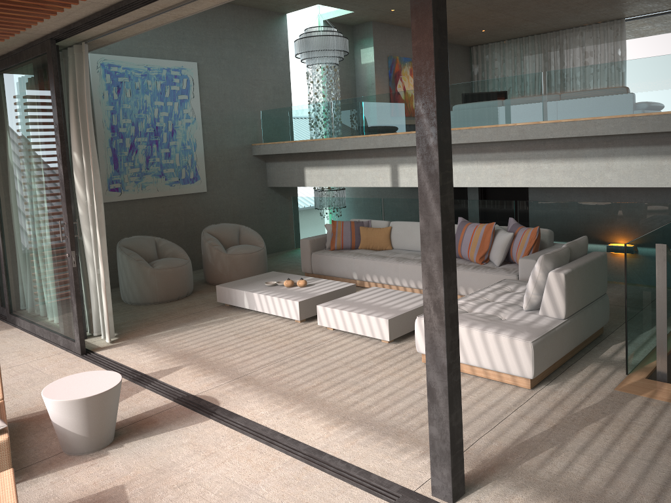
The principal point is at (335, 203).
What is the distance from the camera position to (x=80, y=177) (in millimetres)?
5745

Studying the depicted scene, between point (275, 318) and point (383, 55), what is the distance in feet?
23.5

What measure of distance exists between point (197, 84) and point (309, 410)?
6.45 m

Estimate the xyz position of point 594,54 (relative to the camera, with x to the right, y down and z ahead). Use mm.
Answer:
(5870, -3359, 13117)

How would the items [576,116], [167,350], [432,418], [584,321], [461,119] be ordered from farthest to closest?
[461,119], [576,116], [167,350], [584,321], [432,418]

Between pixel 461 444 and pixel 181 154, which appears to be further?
pixel 181 154

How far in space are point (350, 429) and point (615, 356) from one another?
93.3 inches

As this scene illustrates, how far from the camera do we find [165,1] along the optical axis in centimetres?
433

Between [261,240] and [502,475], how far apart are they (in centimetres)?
585

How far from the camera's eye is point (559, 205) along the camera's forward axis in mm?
7280

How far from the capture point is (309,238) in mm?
8032

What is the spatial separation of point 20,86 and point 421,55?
471cm

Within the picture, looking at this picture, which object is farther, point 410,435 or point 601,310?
point 601,310

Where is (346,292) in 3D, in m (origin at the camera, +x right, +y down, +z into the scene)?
(0.13, 1.00, 6.49)

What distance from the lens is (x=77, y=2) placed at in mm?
3555

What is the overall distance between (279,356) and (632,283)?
290 cm

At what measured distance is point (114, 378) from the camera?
12.4 ft

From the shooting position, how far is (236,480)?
3.21 meters

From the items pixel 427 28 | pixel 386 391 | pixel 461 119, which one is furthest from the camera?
pixel 461 119

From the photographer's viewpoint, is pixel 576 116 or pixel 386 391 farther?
pixel 576 116

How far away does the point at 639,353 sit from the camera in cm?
448

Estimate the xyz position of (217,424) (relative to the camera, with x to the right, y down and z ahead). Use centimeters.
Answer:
(-79, 149, 391)

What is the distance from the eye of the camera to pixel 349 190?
11221 mm
